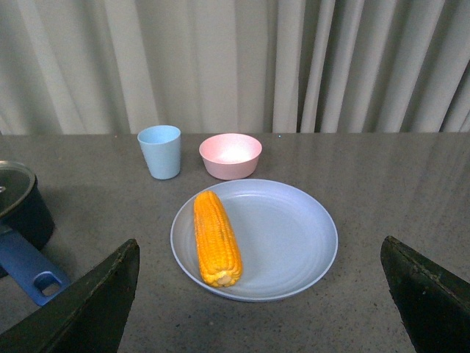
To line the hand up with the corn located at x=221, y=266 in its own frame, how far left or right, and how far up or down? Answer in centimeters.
Left: 2.4 cm, down: 17.9 cm
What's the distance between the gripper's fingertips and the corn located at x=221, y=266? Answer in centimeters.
Approx. 24.1 cm
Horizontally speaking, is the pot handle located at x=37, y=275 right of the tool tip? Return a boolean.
False
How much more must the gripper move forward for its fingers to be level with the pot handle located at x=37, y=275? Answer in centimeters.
Approx. 10.6 cm
